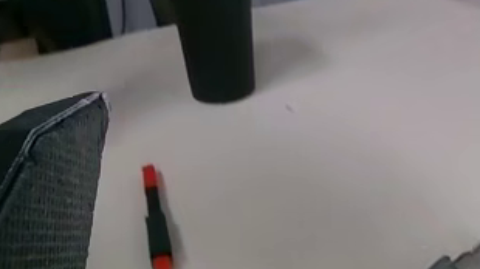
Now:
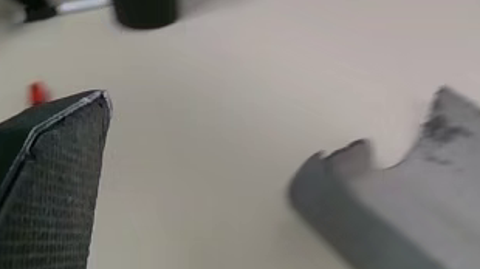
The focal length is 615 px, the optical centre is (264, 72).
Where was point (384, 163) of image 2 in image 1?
out of view
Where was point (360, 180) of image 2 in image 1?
out of view
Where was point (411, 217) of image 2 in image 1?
out of view
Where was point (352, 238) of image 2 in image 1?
out of view
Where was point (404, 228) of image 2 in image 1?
out of view
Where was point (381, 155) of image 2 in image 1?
out of view
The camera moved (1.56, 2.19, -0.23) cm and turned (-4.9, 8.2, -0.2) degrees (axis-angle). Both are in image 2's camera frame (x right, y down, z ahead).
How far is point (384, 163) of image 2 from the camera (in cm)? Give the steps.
Match in image 1: out of view, so can't triangulate
Depth ≈ 35.4 cm
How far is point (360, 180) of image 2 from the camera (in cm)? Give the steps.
Match in image 1: out of view, so can't triangulate
Depth ≈ 33.9 cm
